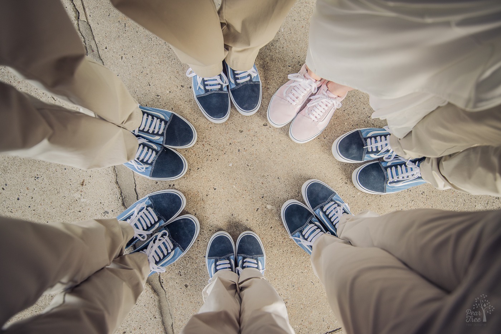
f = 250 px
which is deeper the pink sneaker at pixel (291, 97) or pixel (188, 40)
the pink sneaker at pixel (291, 97)

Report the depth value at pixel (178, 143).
79.2cm

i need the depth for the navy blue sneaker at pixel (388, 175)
80.3cm

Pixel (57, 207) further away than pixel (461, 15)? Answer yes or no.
yes

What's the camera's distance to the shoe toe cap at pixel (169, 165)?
78.5cm

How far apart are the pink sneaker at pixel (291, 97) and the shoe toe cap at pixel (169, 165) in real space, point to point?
43.5cm

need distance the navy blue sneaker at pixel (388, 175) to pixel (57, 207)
104.8cm

